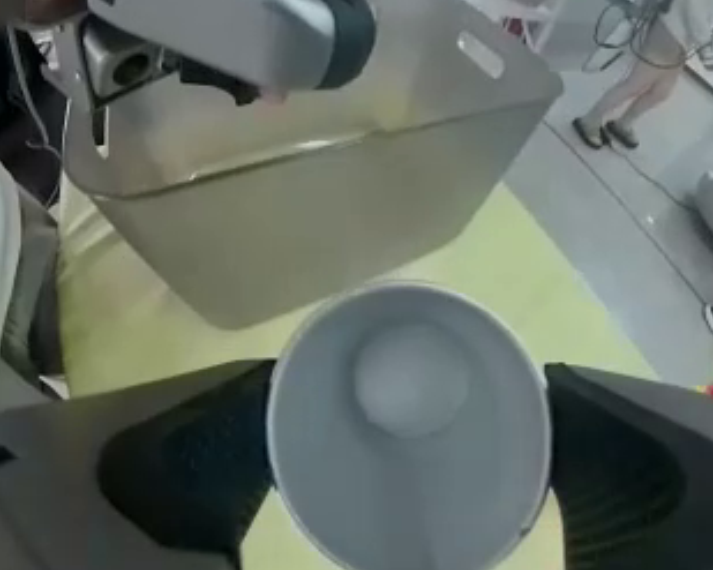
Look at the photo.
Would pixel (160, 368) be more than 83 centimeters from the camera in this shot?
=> No
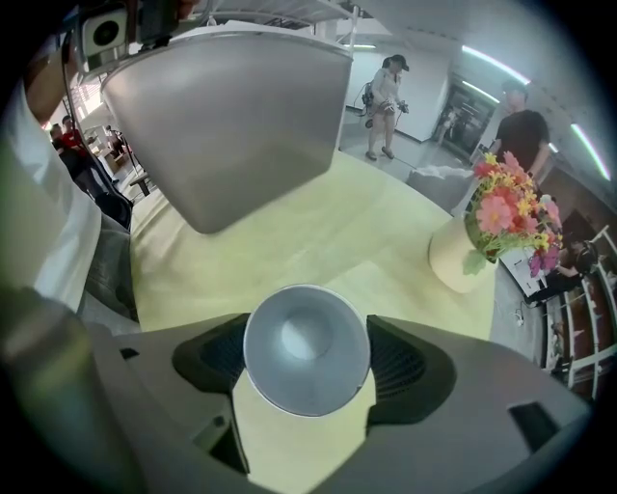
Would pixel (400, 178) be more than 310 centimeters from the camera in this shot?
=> No
